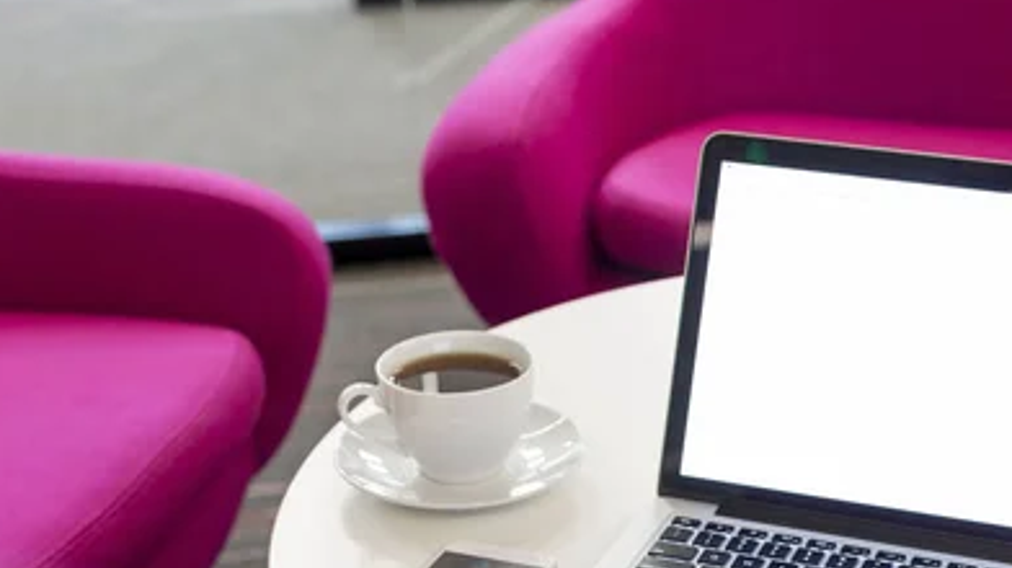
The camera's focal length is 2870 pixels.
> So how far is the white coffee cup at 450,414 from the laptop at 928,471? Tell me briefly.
About 0.9 ft apart.
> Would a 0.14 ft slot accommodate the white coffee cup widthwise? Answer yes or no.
No.
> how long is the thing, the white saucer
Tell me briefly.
0.5 ft end to end.
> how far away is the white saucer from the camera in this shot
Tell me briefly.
The white saucer sits about 5.3 ft away.
